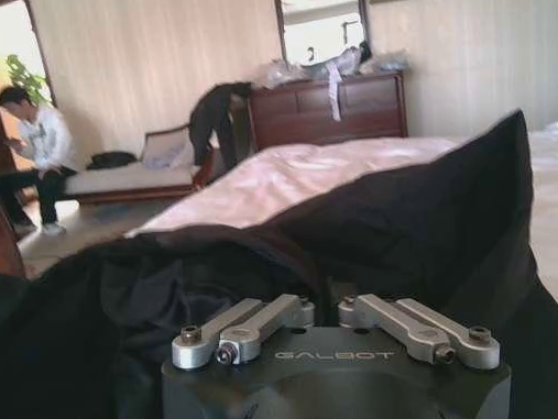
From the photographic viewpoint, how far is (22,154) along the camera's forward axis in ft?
11.714

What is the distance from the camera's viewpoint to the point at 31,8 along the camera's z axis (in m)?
4.083

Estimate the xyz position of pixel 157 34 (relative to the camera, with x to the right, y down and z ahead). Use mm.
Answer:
(-1074, -1557, 3805)

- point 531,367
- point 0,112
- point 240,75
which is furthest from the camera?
point 0,112

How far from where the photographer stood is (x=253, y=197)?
1070 millimetres

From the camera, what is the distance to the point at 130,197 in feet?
11.550

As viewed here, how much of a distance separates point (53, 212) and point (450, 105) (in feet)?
10.812

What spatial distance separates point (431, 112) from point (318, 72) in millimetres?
997

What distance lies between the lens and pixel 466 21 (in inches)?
121.72

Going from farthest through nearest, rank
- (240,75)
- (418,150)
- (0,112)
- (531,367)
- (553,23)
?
(0,112), (240,75), (553,23), (418,150), (531,367)

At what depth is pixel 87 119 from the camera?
426.8 centimetres

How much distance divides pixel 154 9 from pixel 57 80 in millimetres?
1279

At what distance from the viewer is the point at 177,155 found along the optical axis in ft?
11.085

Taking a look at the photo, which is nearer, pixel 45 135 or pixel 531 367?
pixel 531 367

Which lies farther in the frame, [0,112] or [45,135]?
[0,112]

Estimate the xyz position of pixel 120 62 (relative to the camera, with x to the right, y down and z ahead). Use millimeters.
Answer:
(-1464, -1368, 3988)

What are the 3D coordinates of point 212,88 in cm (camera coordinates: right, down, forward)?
(-46.7, -86.3, 305.6)

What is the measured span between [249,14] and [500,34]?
1972mm

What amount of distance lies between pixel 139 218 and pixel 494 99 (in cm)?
299.0

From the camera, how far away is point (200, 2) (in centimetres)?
361.2

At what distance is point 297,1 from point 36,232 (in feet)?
9.357

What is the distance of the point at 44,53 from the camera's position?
4.185 metres

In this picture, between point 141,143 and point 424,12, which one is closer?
point 424,12
